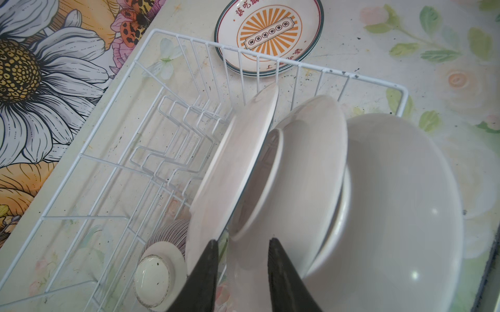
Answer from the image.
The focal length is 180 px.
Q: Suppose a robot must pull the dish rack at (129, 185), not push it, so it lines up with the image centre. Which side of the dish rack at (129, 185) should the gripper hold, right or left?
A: right
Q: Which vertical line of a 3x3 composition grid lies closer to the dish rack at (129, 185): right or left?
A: left
